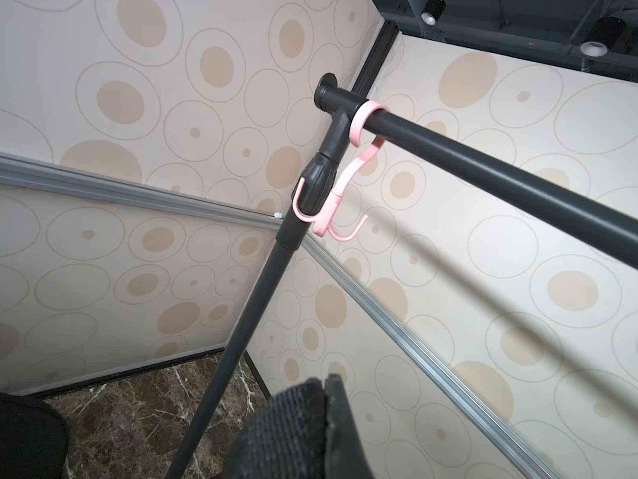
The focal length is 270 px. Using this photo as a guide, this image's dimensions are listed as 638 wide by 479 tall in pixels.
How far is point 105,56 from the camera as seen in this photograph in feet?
1.201

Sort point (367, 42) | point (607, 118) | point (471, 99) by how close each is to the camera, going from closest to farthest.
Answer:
point (607, 118) → point (471, 99) → point (367, 42)

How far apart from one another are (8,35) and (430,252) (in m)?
0.672

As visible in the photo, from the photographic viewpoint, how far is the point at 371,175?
0.644 meters

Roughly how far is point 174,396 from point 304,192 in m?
0.651

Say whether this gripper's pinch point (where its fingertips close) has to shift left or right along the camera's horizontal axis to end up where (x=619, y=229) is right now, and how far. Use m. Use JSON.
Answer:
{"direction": "right", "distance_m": 0.140}

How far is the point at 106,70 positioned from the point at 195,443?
1.620 feet

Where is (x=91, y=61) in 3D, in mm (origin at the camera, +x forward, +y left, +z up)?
(361, 305, 222)

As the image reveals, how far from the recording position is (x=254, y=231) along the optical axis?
71.7cm

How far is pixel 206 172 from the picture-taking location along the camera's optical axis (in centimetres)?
54.5

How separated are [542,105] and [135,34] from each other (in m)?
0.638

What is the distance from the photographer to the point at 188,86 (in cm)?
44.6

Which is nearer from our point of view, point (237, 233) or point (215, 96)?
point (215, 96)

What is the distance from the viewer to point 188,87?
445 mm

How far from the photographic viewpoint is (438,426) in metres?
0.514

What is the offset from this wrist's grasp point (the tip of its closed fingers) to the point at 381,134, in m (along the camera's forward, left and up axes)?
(0.117, -0.048, 0.128)

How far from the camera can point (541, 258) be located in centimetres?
43.0

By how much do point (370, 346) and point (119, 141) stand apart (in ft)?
1.988

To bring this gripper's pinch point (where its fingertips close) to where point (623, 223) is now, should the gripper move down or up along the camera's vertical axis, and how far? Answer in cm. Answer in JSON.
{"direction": "up", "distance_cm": 5.7}

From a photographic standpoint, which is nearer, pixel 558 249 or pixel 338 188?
pixel 338 188

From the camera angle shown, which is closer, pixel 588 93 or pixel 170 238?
pixel 588 93

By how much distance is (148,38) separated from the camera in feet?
1.256

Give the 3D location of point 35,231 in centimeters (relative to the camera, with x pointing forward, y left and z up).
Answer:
(42.3, 44.3, 1.2)

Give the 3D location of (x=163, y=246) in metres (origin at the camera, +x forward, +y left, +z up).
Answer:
(0.573, 0.330, -0.013)

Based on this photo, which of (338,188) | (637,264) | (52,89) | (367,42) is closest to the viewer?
(637,264)

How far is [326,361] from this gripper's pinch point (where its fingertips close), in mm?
646

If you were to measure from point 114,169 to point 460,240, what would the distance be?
620 mm
